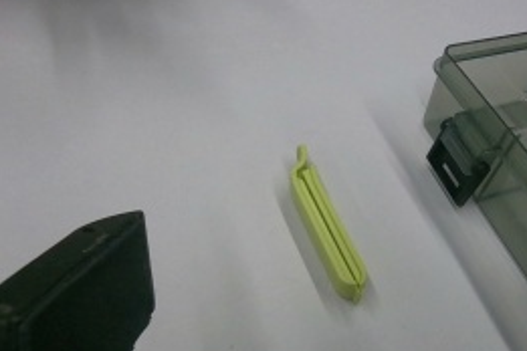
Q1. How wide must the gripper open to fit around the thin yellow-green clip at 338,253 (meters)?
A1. A gripper closing on the thin yellow-green clip at 338,253 needs an opening of about 0.012 meters.

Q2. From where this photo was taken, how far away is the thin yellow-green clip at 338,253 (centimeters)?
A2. The thin yellow-green clip at 338,253 is at a depth of 15.3 centimeters.

